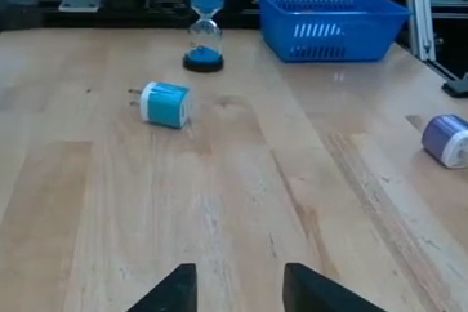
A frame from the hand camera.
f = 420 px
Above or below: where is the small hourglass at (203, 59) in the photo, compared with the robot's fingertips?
Above

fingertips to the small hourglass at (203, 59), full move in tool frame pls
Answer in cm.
Left: 0.8 centimetres; up: 4.9 centimetres; forward: 37.2 centimetres

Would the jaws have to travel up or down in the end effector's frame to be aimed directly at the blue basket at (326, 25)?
Up

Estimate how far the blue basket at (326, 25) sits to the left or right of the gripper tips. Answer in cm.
Right: 12.6 centimetres

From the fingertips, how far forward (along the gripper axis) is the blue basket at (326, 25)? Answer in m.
0.391 metres

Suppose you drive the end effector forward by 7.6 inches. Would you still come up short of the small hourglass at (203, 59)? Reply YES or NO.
YES

